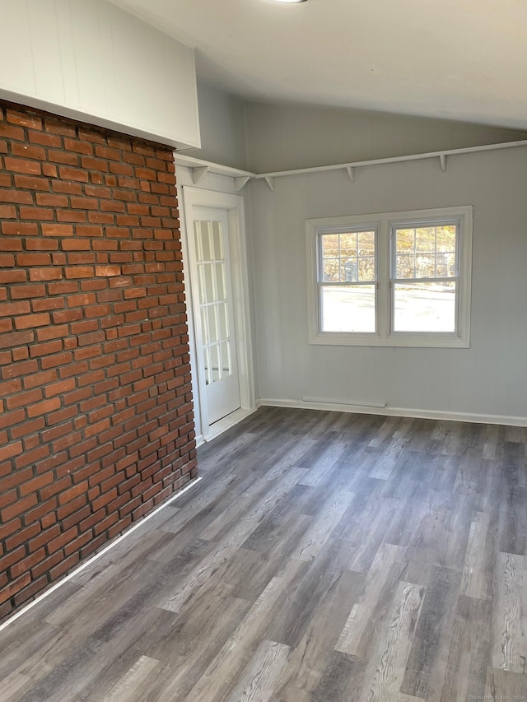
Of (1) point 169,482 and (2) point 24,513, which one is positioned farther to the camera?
(1) point 169,482

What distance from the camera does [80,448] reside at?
2701 mm

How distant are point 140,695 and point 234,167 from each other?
14.3 ft

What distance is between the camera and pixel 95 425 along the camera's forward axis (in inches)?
110

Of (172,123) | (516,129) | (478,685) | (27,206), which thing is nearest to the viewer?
(478,685)

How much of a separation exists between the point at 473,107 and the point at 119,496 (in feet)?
11.5

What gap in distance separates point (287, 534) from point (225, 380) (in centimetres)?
229

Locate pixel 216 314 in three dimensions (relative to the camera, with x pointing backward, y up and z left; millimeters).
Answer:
(-4840, 352, 453)

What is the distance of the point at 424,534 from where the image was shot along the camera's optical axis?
2.87 metres

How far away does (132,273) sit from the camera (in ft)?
10.1

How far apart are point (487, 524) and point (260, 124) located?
163 inches

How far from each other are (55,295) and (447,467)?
2.95 metres

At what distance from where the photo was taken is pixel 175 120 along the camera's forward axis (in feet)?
10.4

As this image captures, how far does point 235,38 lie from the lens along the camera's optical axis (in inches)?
119

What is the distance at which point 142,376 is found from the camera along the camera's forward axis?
3189 millimetres

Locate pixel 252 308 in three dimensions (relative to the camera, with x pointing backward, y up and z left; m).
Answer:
(-5.39, 0.46, 0.12)

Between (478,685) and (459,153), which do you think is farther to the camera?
(459,153)

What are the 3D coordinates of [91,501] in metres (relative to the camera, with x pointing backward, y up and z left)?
(-2.80, -0.85, 0.97)

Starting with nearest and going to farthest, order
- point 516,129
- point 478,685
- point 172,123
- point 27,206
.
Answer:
point 478,685, point 27,206, point 172,123, point 516,129

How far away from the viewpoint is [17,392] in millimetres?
2326

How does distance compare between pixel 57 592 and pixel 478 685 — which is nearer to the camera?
pixel 478 685

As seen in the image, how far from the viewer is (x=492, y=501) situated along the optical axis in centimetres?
319

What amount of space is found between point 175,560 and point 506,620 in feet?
5.42
